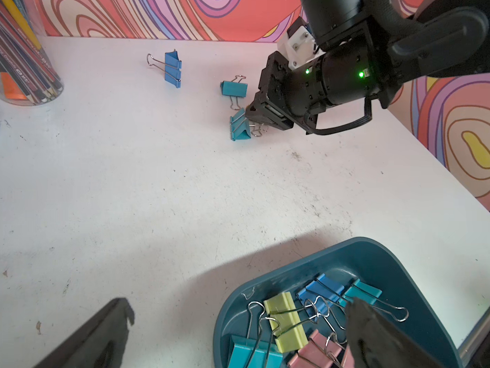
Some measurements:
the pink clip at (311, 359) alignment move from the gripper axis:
right 8.0 centimetres / down 17.7 centimetres
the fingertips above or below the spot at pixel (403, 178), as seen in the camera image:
below
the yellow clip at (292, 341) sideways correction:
right 5.9 centimetres
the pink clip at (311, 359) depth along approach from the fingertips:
7.5 centimetres
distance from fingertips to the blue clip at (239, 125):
34.5 centimetres
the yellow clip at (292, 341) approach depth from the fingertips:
8.0 centimetres
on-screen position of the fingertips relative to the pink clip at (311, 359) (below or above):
above
